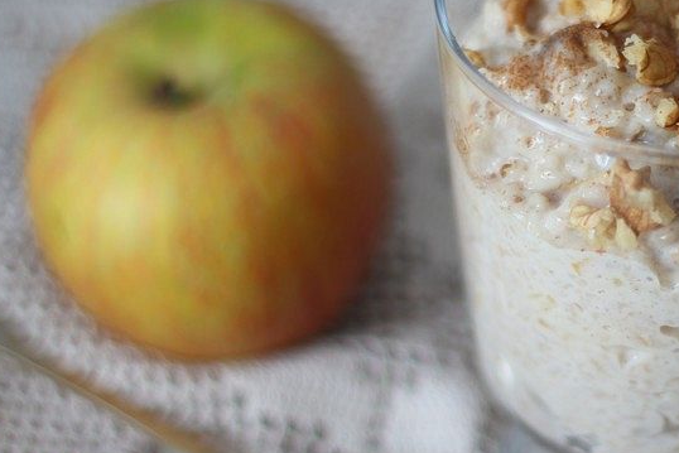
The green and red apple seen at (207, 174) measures 75 mm across.
